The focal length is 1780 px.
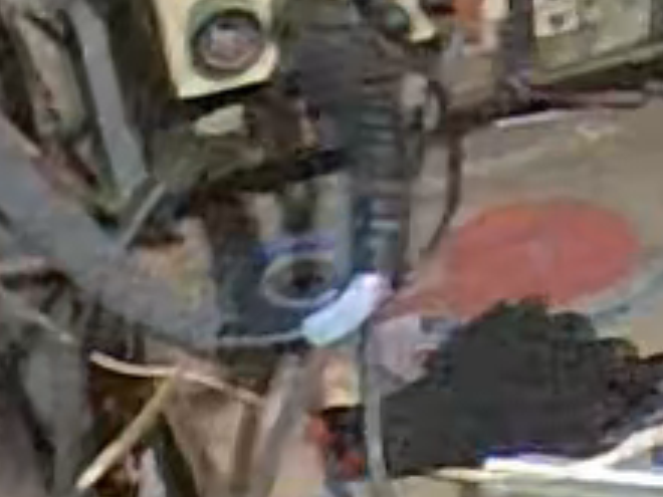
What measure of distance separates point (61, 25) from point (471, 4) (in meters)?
0.234

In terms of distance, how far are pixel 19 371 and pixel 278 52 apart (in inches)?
19.26

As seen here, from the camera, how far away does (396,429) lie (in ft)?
2.790

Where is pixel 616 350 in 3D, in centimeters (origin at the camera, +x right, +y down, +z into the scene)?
(14.2, 5.1, 87.9)

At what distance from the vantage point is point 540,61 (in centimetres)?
92.8

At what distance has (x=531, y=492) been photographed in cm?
81.0

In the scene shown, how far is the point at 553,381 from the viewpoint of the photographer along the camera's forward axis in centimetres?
86.2

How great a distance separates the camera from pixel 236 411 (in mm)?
864

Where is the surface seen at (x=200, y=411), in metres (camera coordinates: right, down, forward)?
(-0.063, 0.079, 0.873)

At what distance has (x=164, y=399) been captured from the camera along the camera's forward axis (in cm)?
92.8

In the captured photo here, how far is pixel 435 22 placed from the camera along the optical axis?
2.517 ft

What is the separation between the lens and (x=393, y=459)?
842 millimetres

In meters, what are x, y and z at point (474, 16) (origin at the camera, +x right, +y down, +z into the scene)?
(0.062, -0.101, 0.775)

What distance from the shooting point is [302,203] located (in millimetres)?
1013
